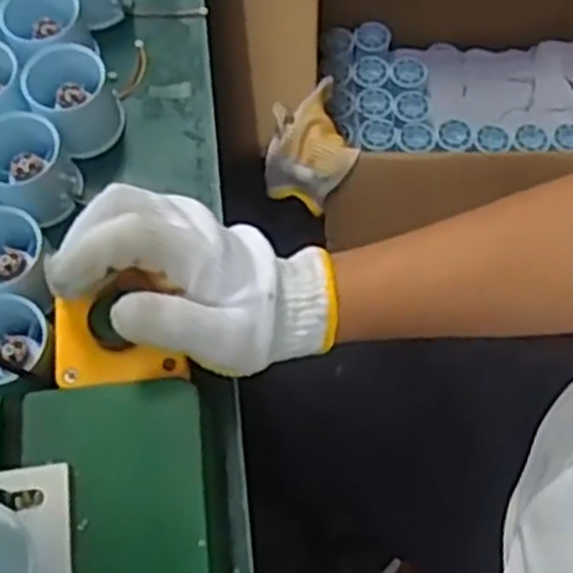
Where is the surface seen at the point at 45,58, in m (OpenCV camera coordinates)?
(-0.152, -0.144, 0.551)

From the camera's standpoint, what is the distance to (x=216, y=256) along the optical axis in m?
0.44

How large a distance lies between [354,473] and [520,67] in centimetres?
94.5

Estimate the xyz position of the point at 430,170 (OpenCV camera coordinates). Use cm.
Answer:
(15.1, -12.1, 89.7)

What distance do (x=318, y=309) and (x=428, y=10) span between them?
1.01m

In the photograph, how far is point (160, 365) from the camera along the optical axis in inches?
17.67

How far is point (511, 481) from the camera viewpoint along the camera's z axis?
0.62 m

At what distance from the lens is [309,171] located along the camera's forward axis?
909mm

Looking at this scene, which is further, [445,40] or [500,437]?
[445,40]

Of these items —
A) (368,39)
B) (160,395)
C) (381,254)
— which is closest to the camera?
(160,395)

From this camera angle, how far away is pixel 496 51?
1.41 metres

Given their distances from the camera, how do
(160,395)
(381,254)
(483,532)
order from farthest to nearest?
(483,532) > (381,254) > (160,395)

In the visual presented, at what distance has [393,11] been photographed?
1.36 meters

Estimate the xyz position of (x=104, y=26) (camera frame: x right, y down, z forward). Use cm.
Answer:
(-12.8, -18.4, 61.5)

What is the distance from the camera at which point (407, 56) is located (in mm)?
1357

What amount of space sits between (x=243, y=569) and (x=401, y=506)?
0.20 metres

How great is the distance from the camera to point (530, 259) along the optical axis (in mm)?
478

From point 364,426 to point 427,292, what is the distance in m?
0.18

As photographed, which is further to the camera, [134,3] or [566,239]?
[134,3]

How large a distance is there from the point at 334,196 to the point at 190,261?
51.1 cm

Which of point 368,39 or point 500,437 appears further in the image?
point 368,39

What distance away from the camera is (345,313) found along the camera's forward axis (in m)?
0.49

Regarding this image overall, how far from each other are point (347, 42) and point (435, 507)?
0.92m
